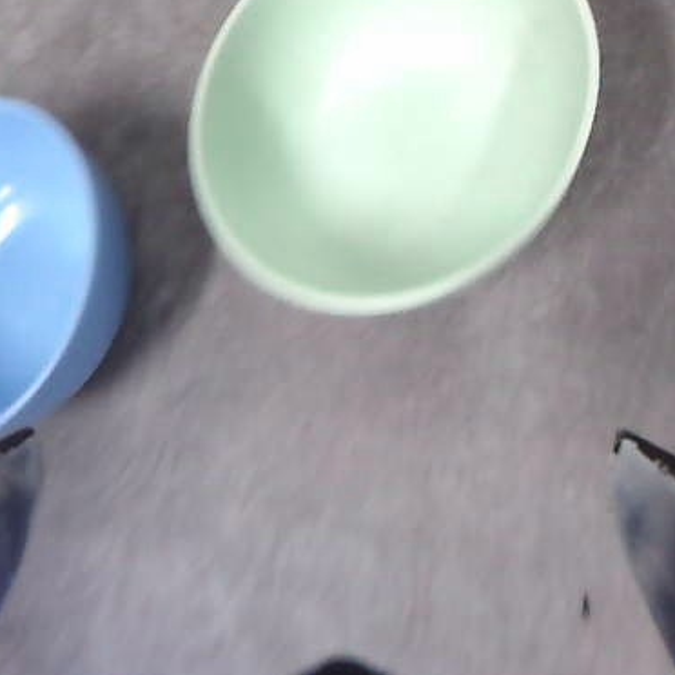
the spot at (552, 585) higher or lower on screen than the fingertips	lower
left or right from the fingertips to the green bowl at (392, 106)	right
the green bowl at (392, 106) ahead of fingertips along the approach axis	206 mm
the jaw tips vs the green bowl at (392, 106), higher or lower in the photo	lower
